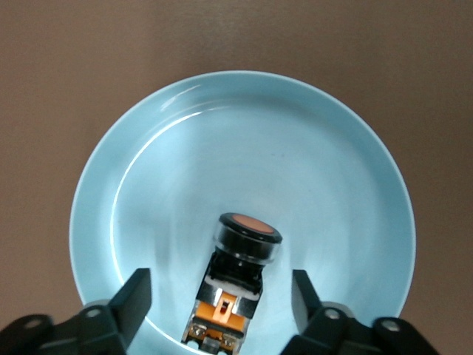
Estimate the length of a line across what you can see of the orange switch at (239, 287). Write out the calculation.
True size ≈ 2.9 cm
Endpoints: (203, 276), (260, 294)
Size in pixels = √((260 - 203)² + (294 - 276)²) = 60 px
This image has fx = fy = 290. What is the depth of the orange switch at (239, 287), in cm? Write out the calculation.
Depth = focal length · true size / size in pixels = 290 · 2.9 / 60 = 14.0 cm
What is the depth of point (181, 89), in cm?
15.1
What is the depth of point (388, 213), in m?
0.154
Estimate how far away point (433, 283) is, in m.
0.167
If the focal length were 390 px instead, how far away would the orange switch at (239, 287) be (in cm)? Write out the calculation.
Depth = focal length · true size / size in pixels = 390 · 2.9 / 60 = 18.9 cm
